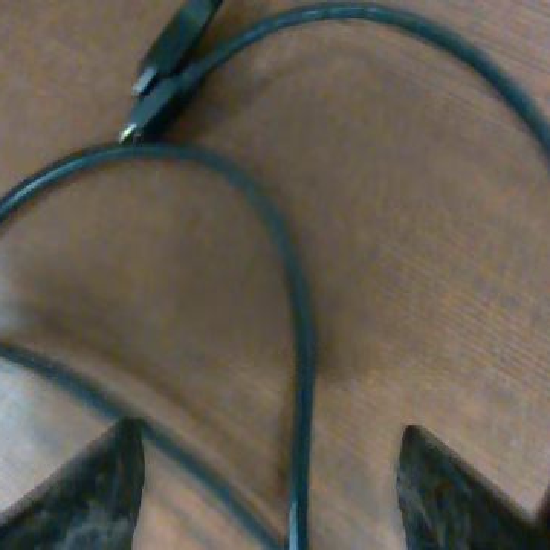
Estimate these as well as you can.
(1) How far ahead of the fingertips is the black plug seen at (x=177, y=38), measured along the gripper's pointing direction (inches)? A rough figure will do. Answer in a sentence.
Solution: Counting only the direction the gripper points, the black plug seen at (x=177, y=38) is ahead of the jaw tips by 4 inches.
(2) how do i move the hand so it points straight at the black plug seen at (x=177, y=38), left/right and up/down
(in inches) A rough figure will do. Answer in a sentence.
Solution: Pointing the fingers straight at the black plug seen at (x=177, y=38) calls for a shift of 1 inch left and 3 inches up.
